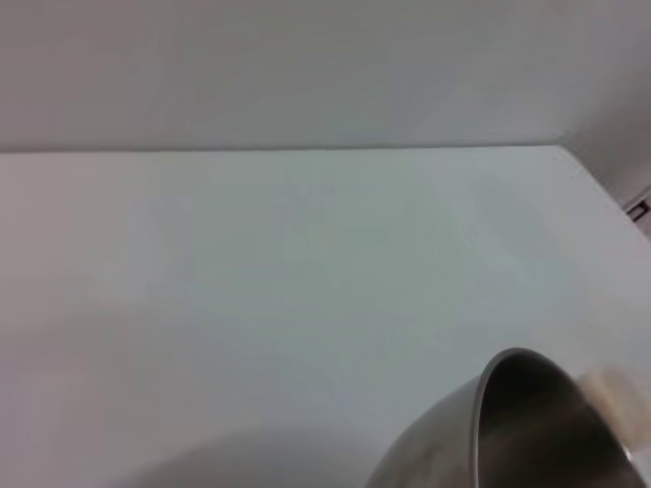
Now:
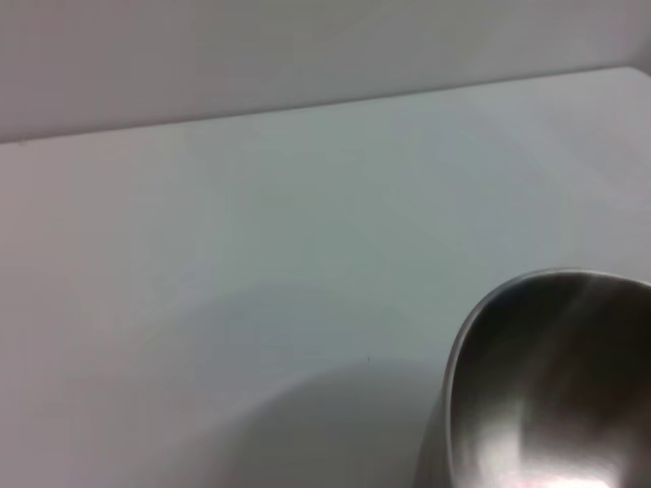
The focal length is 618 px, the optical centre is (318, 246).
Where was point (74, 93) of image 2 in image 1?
[33, 113]
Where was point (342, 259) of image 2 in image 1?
[263, 303]
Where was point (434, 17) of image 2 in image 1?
[384, 89]
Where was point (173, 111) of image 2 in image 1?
[126, 138]
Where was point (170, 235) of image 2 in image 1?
[104, 260]
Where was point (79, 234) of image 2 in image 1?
[16, 248]
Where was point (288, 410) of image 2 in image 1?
[188, 442]
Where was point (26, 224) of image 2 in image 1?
out of view
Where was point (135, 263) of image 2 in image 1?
[66, 284]
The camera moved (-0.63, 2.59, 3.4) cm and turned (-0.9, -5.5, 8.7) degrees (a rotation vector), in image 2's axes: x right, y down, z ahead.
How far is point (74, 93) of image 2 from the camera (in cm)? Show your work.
Same point in image 1: (33, 113)
Lens distortion: small
With the camera's turn undone = (33, 113) rotated by (0.9, 5.5, -8.7) degrees = (85, 147)
Shift in y = 147 - 93 = 54 px
Pixels from centre = 147 - 246 = -99 px
Depth = (focal length * move down - pixels from centre * move ahead) / shift = (618 * 2.59 - (-99) * 3.4) / 54 = (1600.62 - (-336.6)) / 54 = 1937.22 / 54 = 35.9 cm
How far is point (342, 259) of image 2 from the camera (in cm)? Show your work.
Same point in image 1: (263, 303)
Lens distortion: small
With the camera's turn undone = (263, 303) rotated by (0.9, 5.5, -8.7) degrees = (331, 296)
Shift in y = 296 - 259 = 37 px
Pixels from centre = 296 - 246 = 50 px
Depth = (focal length * move down - pixels from centre * move ahead) / shift = (618 * 2.59 - 50 * 3.4) / 37 = (1600.62 - 170) / 37 = 1430.62 / 37 = 38.7 cm
